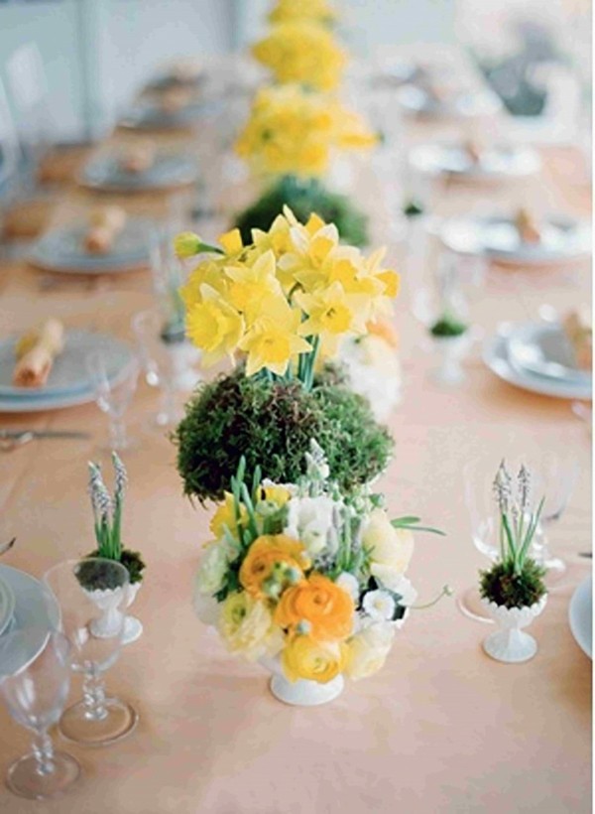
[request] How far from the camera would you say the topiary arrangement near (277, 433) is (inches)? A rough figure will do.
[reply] approx. 71 inches
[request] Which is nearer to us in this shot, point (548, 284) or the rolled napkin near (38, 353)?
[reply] the rolled napkin near (38, 353)
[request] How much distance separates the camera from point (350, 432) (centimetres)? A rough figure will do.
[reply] approx. 186 centimetres
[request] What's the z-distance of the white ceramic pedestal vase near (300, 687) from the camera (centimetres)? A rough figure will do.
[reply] approx. 171 centimetres
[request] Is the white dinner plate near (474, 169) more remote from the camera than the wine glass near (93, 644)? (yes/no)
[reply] yes
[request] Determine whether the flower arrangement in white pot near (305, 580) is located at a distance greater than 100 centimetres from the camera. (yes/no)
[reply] yes
